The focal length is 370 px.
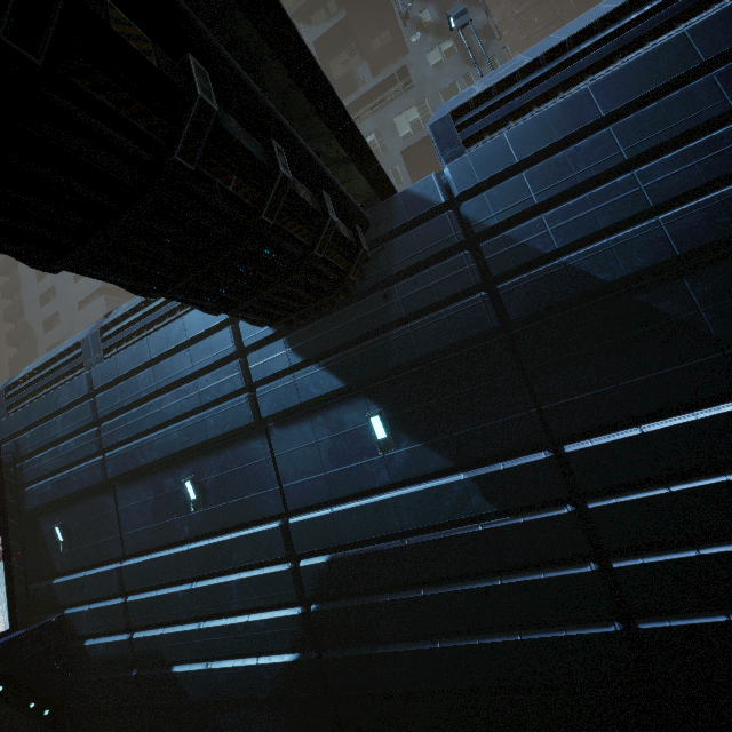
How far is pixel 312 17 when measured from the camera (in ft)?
90.1

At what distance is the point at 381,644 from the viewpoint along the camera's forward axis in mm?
7441

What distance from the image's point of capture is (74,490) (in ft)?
37.9

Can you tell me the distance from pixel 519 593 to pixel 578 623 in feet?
3.20

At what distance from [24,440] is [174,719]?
10174 millimetres

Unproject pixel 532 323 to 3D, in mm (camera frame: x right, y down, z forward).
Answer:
(3126, -806, 6875)

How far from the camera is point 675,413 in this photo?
6105 millimetres

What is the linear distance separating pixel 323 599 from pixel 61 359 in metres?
12.3

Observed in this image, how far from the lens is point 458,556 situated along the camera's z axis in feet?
22.6

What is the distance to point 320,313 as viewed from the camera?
855 cm

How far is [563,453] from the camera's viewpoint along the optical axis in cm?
637

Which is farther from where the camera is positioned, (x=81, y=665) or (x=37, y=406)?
(x=37, y=406)

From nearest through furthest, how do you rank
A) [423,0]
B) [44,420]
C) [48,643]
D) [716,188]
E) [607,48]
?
[716,188] → [607,48] → [48,643] → [44,420] → [423,0]

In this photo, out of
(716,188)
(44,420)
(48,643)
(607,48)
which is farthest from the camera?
(44,420)

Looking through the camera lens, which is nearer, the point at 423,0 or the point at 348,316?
the point at 348,316

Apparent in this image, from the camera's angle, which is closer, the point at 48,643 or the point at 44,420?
the point at 48,643

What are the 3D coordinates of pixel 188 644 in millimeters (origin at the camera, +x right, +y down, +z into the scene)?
(-4514, 7068, 9289)

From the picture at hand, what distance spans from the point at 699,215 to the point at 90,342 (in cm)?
1603

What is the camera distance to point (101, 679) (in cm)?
1045

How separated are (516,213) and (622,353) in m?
3.17

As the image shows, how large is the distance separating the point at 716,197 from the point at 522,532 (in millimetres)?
6288

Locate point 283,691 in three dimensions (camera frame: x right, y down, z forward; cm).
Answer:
(-184, 723, 813)

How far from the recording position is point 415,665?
7.05 meters
